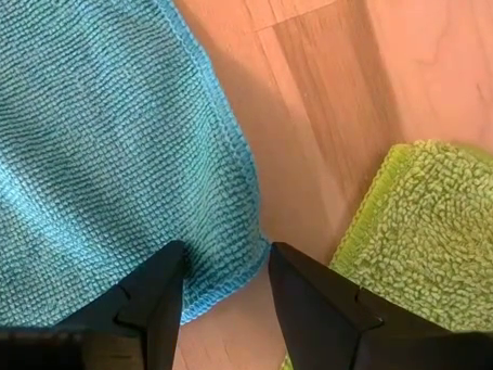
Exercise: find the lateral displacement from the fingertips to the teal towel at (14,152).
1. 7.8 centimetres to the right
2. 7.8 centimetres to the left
2
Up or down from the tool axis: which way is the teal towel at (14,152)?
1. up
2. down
1
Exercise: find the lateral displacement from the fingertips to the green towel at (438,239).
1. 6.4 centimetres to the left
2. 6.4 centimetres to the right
2
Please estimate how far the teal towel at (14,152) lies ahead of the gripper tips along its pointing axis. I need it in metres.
0.027 metres
